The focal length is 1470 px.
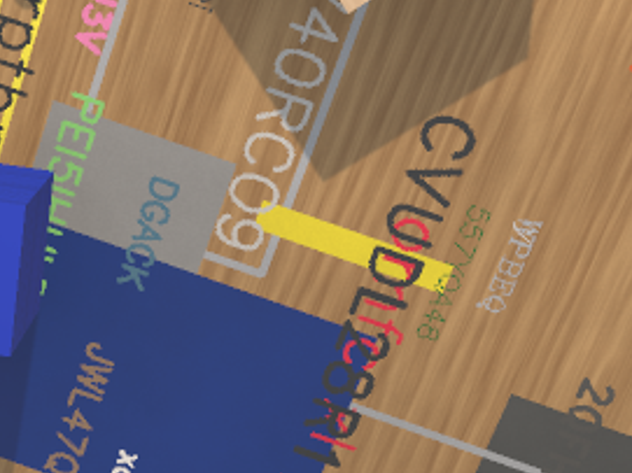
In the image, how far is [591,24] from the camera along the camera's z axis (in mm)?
381

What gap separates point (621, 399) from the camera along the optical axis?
1.331 feet

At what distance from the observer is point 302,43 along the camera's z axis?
0.382 m

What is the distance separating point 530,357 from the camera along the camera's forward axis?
0.403 m
